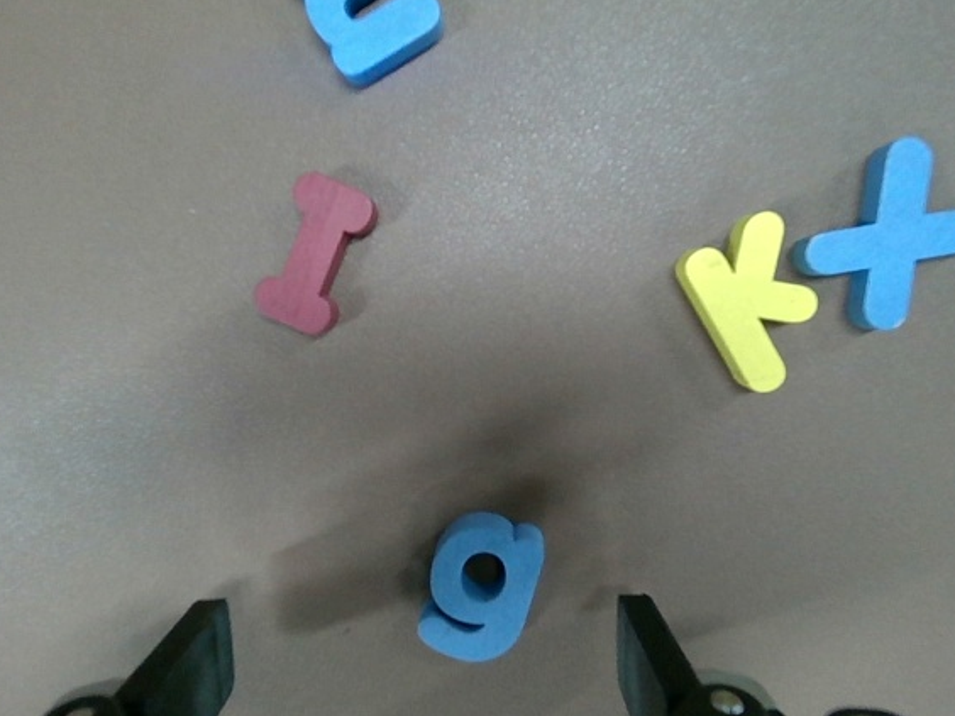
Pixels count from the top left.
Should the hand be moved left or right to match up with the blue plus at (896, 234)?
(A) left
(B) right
B
